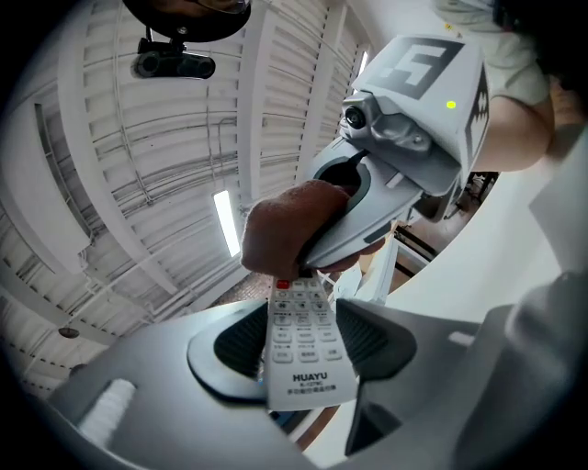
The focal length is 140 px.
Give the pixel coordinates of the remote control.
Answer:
[308, 347]

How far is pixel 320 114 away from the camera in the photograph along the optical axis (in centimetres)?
234.8

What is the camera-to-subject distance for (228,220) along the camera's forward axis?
66.75 inches

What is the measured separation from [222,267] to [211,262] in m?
0.381

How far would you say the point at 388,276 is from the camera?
65.0 centimetres

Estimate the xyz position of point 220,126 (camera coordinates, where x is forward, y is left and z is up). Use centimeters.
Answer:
(142.8, 101.6, 139.5)

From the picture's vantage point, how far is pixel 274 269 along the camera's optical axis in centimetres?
11.6

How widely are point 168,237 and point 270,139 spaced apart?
2.279 m

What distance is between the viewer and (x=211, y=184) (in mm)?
1813

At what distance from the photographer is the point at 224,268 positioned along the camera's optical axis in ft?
8.054

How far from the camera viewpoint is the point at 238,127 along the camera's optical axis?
1580 millimetres

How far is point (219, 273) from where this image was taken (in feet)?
7.771

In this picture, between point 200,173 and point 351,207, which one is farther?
point 200,173

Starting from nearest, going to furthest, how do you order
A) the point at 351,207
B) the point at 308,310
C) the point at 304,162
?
1. the point at 308,310
2. the point at 351,207
3. the point at 304,162

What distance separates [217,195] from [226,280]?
1966mm

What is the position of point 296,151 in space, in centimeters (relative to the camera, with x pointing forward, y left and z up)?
(283.7, 3.0, 180.8)

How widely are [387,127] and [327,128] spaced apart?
410.9 cm

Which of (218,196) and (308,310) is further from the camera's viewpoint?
(218,196)
